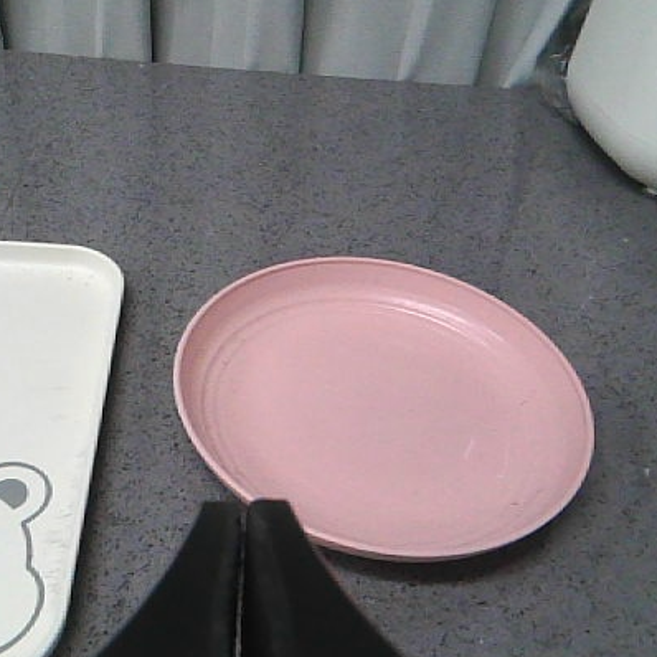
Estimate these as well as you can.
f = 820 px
**Where along the depth axis is the round pink plate, counting from the camera?
1) 16.5 in
2) 10.8 in**
1)

**How far apart sideways are the gripper tips and the round pink plate, and in what direction?
1) right 2.6 in
2) left 2.6 in**
1)

